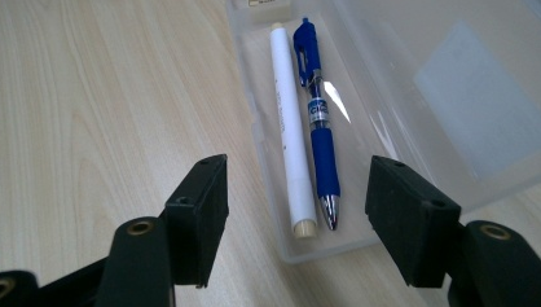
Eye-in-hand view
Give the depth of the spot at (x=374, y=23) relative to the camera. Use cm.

That's 20.3 cm.

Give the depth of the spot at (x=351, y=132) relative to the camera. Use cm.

That's 16.7 cm.

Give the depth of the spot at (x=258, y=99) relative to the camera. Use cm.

That's 18.6 cm.

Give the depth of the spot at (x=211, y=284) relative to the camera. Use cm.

That's 13.9 cm.

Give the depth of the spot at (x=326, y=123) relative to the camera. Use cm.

That's 15.8 cm.

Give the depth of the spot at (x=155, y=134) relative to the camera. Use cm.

That's 18.3 cm.

